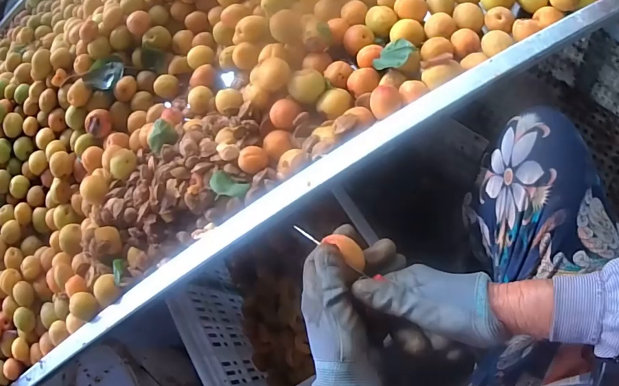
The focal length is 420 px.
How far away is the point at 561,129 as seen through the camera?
35.1 cm

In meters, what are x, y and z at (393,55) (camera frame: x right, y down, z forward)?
(0.089, -0.152, 0.440)

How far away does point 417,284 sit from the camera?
32.3cm

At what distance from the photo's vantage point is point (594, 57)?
647mm

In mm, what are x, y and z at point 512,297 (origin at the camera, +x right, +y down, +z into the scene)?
(147, 79, 278)

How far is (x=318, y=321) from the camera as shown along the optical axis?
32.8 cm

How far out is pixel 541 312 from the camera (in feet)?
0.868

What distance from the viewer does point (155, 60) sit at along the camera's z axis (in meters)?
0.594

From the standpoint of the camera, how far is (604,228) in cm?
34.1

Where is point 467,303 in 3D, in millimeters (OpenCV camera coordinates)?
(113, 81, 284)

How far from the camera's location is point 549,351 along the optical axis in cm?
32.3

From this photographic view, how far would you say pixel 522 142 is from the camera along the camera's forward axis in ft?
1.221
